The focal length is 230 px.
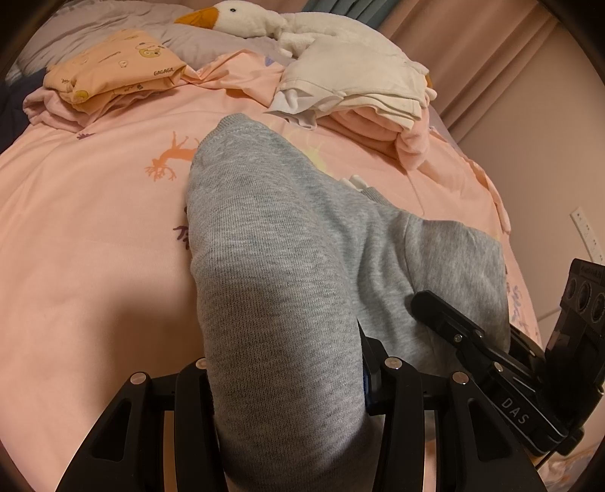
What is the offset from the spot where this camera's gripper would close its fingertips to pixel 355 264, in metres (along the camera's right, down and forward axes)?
(0.035, -0.032, 0.019)

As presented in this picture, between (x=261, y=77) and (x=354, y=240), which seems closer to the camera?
(x=354, y=240)

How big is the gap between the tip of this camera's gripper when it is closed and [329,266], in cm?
5.2

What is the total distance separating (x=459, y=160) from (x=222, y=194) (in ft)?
2.21

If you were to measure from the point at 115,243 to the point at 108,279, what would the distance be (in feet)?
0.09

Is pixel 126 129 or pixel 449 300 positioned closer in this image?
pixel 449 300

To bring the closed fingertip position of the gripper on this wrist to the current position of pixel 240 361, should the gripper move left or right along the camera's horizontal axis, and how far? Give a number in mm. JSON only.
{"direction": "left", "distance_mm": 19}

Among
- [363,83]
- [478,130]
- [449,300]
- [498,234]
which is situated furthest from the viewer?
[478,130]

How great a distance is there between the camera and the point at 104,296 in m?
0.11

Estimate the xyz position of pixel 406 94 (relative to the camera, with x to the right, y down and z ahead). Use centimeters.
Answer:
(16.6, -26.4, 27.4)

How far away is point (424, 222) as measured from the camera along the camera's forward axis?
159mm

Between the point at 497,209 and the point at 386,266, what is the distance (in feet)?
2.56

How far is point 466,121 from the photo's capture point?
103.4 cm

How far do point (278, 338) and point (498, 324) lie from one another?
5.50 inches

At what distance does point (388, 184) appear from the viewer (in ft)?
1.10

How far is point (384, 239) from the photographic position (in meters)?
0.16

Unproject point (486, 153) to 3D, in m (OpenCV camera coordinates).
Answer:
(1.162, -0.675, 1.008)

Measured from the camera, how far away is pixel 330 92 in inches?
10.86

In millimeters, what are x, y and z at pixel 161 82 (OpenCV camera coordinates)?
(-185, -234, 197)

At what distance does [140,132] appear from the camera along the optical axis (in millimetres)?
173

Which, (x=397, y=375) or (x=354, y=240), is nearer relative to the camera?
(x=397, y=375)

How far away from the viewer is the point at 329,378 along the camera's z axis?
0.220 feet

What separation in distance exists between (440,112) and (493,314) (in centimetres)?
149.2

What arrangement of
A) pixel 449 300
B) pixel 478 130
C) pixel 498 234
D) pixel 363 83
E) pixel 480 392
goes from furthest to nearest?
pixel 478 130, pixel 498 234, pixel 363 83, pixel 449 300, pixel 480 392

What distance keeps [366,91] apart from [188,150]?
0.847 feet

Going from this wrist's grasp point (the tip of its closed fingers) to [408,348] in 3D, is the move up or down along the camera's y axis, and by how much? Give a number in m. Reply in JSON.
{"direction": "down", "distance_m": 0.020}

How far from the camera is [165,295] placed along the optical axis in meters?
0.13
